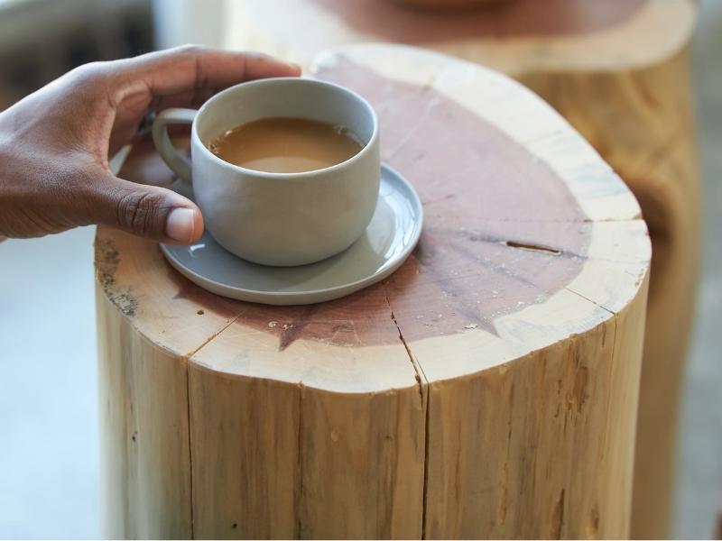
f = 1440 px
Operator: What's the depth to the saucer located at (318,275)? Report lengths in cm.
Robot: Roughly 76.9 cm
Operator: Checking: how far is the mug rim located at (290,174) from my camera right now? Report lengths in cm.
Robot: Roughly 72.8 cm
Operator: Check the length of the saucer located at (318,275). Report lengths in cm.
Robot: Roughly 12.6 cm
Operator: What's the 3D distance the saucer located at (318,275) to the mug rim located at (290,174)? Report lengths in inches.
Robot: Roughly 2.6 in
